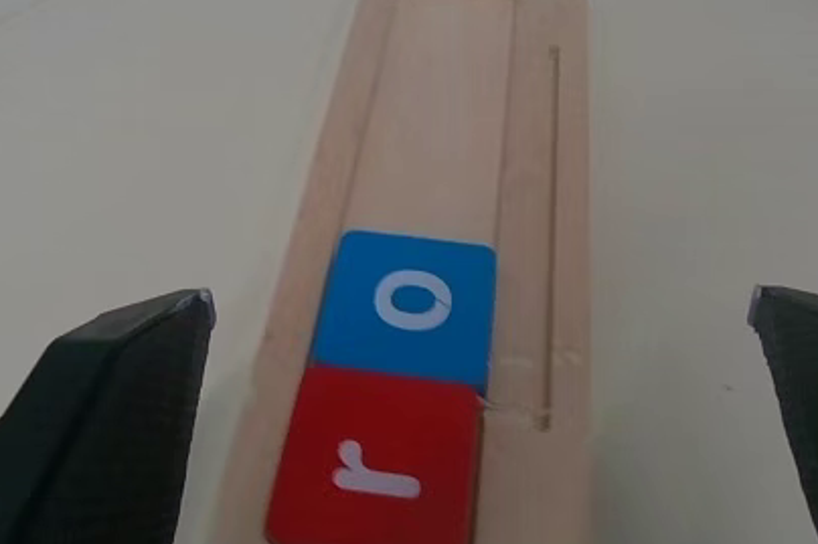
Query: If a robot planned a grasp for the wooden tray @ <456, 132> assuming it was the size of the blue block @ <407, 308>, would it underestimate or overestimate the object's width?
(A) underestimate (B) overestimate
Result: A
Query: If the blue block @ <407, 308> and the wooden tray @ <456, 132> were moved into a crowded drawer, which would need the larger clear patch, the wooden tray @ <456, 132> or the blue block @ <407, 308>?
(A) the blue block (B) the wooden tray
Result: B
